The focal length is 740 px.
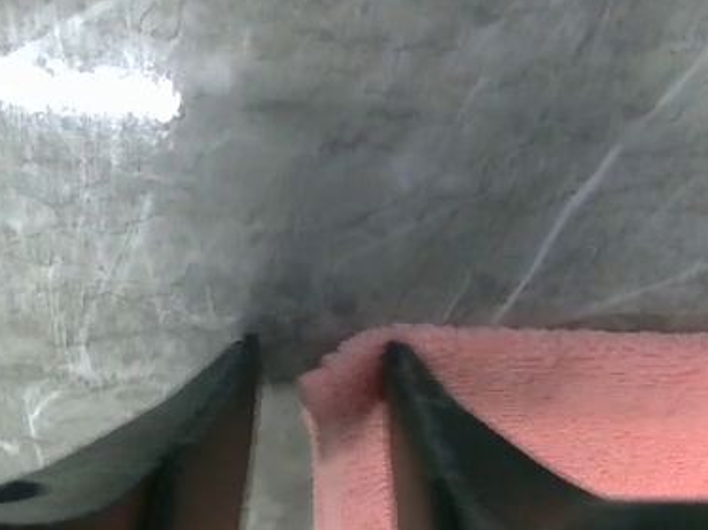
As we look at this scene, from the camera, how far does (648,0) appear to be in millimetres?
119

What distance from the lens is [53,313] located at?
0.145 meters

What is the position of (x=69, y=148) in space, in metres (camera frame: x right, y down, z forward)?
(-0.049, -0.020, 0.128)

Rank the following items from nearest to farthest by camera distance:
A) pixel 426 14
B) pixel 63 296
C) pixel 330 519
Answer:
pixel 426 14 < pixel 63 296 < pixel 330 519

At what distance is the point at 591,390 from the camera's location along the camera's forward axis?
0.156m

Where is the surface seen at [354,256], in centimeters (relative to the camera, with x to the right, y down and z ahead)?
(0.0, -0.2, 14.1)

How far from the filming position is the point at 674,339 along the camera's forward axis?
15.2 cm

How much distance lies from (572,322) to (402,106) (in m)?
0.058

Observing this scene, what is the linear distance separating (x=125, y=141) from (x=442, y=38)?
2.21 inches

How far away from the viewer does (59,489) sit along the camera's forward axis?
0.074 meters

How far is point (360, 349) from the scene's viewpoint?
150mm

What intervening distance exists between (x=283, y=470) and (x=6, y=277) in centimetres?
7.3

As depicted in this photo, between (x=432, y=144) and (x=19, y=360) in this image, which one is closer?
(x=432, y=144)

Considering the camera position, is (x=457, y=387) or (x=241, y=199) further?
(x=457, y=387)

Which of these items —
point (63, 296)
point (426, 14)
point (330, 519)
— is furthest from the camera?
point (330, 519)

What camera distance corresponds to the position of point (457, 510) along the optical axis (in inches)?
2.70

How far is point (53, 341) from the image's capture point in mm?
148

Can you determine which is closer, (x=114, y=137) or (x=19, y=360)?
(x=114, y=137)

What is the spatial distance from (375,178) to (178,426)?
5.8 cm

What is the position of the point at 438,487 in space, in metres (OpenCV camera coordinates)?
(0.009, 0.023, 0.078)

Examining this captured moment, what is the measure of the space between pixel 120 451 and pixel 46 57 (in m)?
0.068

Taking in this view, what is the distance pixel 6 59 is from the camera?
11.9 cm

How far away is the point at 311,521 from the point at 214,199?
8.8cm
